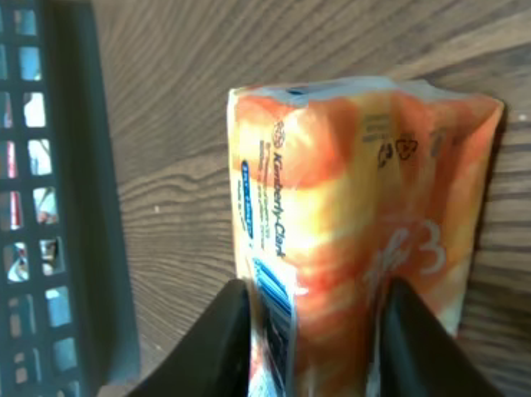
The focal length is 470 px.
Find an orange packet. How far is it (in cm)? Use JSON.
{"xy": [360, 151], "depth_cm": 7.5}
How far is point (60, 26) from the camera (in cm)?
38.4
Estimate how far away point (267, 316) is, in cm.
8.5
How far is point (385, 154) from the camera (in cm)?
8.0
